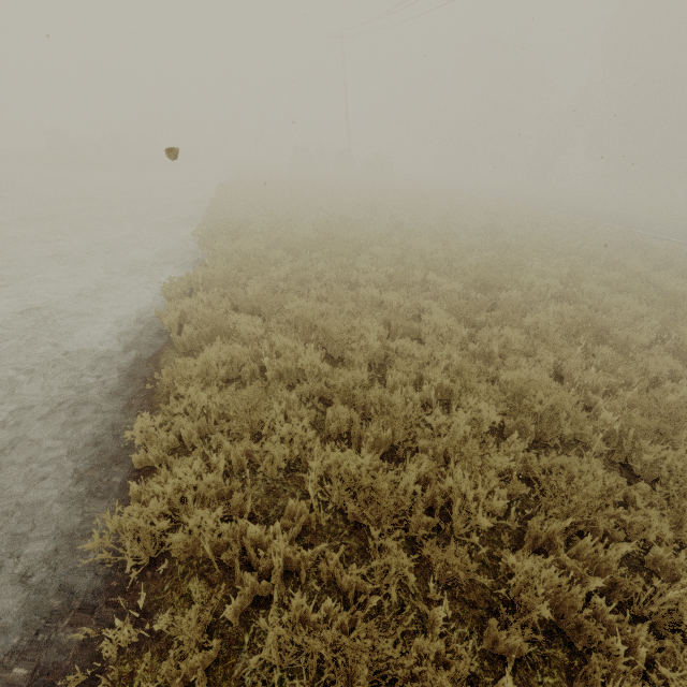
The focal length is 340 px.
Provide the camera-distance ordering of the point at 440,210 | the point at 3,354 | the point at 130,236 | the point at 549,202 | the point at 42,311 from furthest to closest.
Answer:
the point at 549,202 → the point at 440,210 → the point at 130,236 → the point at 42,311 → the point at 3,354

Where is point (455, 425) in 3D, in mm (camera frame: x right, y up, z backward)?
(1214, -889, -3719)

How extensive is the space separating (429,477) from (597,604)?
4.87 ft

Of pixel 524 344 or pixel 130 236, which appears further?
pixel 130 236

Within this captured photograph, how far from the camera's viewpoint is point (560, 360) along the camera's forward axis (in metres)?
5.19

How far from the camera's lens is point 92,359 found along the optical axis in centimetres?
532

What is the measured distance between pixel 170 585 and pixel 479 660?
90.8 inches

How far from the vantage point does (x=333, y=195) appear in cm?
2044

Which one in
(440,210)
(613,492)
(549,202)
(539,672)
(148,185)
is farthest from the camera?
(549,202)

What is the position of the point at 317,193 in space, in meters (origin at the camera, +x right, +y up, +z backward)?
(-1.54, 8.76, -20.09)

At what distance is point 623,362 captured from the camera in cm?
523

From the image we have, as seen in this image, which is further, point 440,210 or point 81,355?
point 440,210

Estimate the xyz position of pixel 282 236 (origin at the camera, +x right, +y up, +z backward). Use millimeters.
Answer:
(-1768, 3114, -10016)

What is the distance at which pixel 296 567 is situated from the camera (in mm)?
2752

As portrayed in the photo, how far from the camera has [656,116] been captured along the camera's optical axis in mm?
30969

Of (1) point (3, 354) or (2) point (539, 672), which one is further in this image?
(1) point (3, 354)

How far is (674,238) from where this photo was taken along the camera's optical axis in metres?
16.1

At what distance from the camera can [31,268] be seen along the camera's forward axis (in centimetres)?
858

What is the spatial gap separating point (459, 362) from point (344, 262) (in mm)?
4945

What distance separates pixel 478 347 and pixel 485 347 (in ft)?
0.91

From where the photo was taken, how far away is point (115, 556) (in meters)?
2.82
